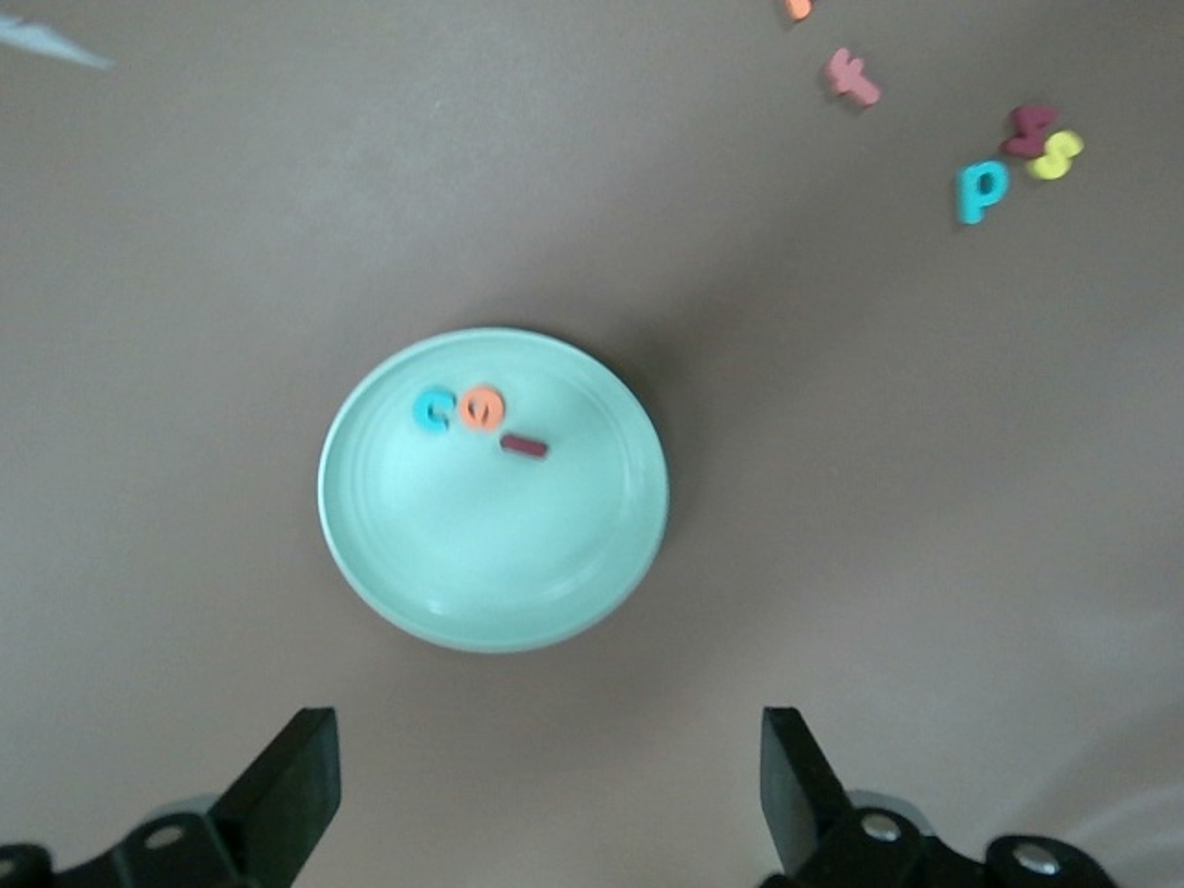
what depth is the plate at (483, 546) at 17.2 in from the camera.
